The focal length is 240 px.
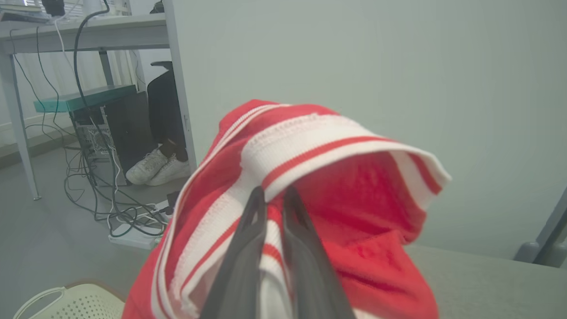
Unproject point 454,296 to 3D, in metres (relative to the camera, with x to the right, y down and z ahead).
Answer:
(0.228, 0.182, 0.303)

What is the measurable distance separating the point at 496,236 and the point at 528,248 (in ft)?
0.29

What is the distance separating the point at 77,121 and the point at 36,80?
1.31 metres

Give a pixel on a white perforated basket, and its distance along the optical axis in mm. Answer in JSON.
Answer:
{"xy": [59, 312], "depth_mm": 544}

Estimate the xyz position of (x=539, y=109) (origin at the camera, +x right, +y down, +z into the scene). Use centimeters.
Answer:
(53.8, -10.7, 49.5)

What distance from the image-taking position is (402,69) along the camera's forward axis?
0.54 meters

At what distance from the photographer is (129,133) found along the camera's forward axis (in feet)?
4.39

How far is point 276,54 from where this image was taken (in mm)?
587

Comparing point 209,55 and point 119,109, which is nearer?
point 209,55

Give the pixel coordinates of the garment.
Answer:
[318,151]

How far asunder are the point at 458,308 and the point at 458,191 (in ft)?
1.30

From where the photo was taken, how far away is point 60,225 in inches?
40.67

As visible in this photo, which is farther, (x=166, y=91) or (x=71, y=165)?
(x=71, y=165)

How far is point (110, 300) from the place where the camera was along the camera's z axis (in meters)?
0.56

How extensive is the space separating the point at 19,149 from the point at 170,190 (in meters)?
0.74

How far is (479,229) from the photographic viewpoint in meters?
0.62

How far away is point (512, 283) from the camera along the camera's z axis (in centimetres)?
32.2

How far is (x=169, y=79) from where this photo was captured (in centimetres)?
129.6

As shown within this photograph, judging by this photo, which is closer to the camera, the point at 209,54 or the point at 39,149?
the point at 209,54
